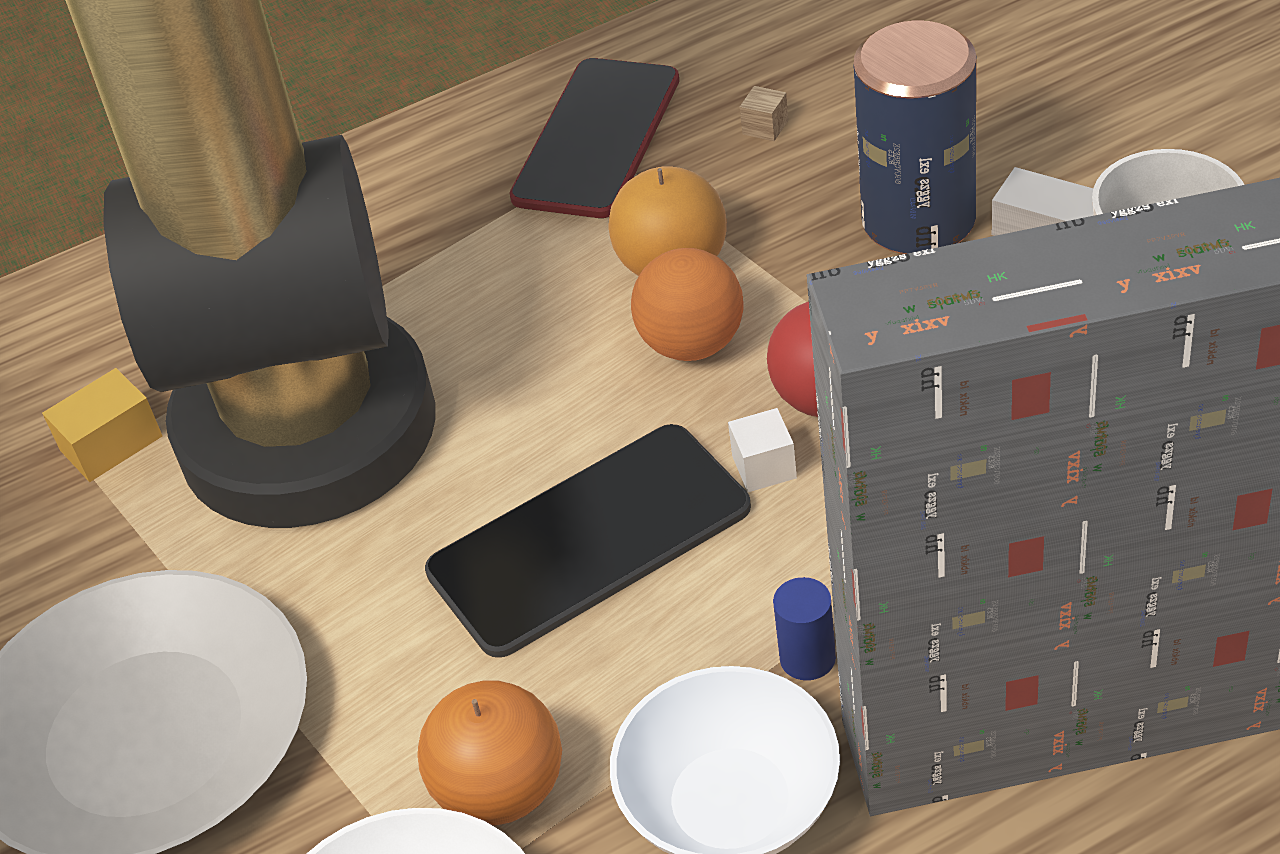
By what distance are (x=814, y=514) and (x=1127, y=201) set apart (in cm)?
23.0

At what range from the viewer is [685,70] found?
132.4 centimetres

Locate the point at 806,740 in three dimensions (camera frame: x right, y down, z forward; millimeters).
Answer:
(76, 144, 941)

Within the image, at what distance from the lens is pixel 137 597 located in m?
1.05

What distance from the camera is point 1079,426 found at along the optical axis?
76.3cm

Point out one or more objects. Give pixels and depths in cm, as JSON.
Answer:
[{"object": "plate", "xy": [143, 713], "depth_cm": 101.5}, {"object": "block", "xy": [764, 113], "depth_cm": 125.2}]

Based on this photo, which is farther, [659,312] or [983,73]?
[983,73]

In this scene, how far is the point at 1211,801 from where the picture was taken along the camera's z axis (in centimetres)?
91.6

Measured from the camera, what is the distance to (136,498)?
112.1 cm

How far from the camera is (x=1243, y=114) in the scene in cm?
123.0

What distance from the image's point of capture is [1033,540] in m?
0.81

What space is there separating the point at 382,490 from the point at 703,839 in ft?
0.92

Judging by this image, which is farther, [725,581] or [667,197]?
[667,197]

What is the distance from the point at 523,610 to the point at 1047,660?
0.919 ft

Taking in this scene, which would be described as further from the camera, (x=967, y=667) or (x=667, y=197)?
(x=667, y=197)

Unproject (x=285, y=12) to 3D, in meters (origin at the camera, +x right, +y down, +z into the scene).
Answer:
(-0.461, -0.539, 2.666)

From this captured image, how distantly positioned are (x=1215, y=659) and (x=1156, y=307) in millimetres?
226

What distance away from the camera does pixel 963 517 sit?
790mm
